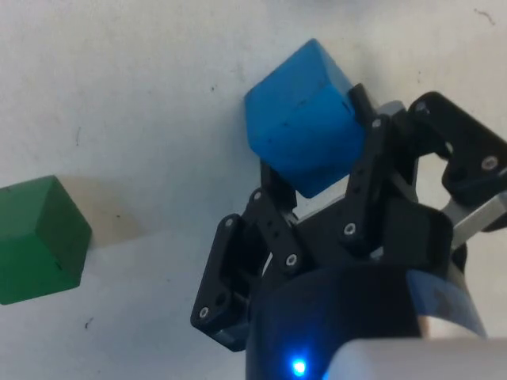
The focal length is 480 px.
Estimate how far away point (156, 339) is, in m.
0.40
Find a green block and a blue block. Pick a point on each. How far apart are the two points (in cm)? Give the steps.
Green block: pixel (44, 231), depth ≈ 26.0 cm
Blue block: pixel (305, 132), depth ≈ 22.1 cm
Difference across the image ≈ 14.4 cm
Depth difference = 26.0 - 22.1 = 3.9 cm
Distance = sqrt(difference across the image^2 + depth difference^2) = sqrt(14.4^2 + 3.9^2) = 14.9 cm
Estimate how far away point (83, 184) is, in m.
0.29
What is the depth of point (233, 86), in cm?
26.2
